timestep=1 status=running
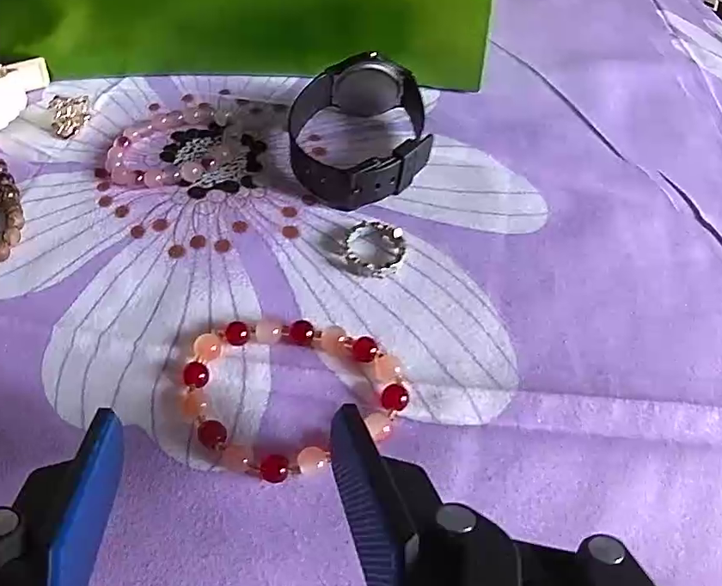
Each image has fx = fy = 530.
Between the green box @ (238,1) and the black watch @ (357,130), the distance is 0.083m.
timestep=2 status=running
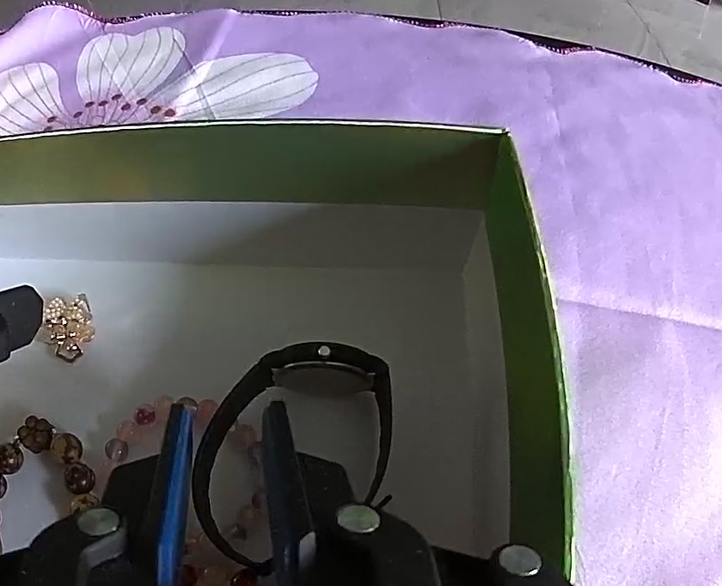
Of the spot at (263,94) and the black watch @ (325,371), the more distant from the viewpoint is the spot at (263,94).
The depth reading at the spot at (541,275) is 0.119m.
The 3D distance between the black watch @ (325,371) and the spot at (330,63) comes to 0.184m.
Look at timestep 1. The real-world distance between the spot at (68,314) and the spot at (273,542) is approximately 0.102m.
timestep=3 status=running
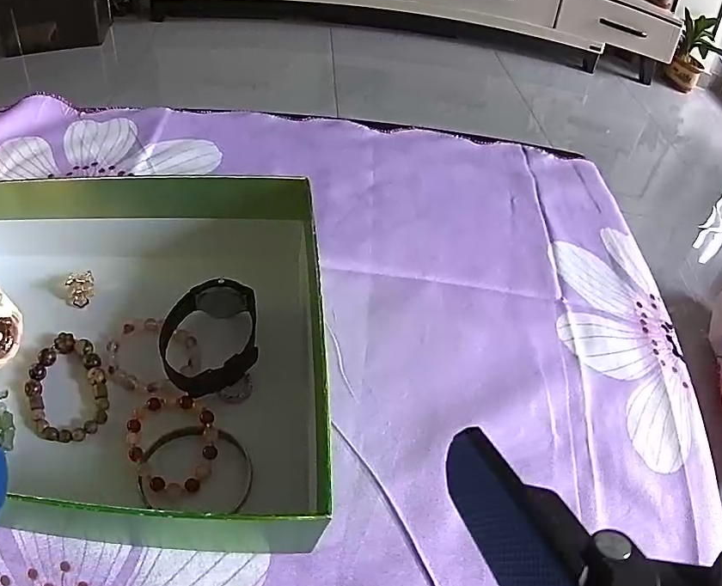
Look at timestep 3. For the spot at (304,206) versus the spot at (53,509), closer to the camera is the spot at (53,509).
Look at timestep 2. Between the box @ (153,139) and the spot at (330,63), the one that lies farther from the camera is the spot at (330,63).
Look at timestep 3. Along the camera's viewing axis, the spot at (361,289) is 0.364m out.
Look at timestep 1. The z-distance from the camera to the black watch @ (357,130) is 0.225m.
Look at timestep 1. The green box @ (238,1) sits 0.214m from the camera.
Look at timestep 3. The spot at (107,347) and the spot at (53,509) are 0.137m apart.
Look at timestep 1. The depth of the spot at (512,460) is 0.139m.
